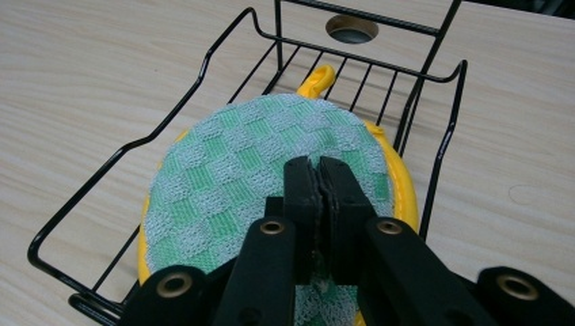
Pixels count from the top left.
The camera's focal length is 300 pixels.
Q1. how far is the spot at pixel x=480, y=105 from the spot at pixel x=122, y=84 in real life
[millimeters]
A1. 286 millimeters or so.

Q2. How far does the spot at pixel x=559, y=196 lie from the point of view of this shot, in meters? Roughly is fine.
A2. Maybe 0.18 meters.

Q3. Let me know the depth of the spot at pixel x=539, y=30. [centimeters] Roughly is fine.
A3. I'd say 27 centimeters.

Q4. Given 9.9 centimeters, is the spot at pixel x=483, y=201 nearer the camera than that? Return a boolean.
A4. false

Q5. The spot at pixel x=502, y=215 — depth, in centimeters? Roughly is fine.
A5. Somewhere near 17 centimeters.

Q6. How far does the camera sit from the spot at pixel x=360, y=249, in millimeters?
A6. Depth: 75 millimeters.

